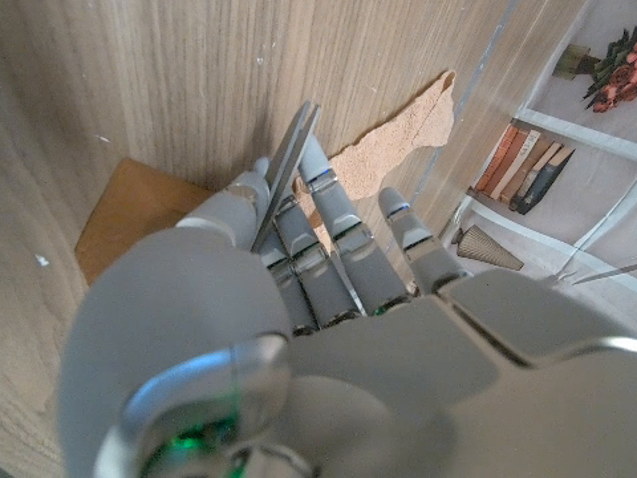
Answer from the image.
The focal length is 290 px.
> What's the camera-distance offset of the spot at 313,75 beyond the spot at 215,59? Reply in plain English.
Looks like 45 millimeters.
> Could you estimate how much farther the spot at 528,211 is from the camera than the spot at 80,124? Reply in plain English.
The spot at 528,211 is farther by 453 millimeters.
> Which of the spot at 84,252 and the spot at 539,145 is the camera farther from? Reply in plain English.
I'd go with the spot at 539,145.
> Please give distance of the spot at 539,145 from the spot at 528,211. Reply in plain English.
Roughly 107 millimeters in a straight line.
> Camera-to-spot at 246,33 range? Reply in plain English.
The spot at 246,33 sits about 138 millimeters away.
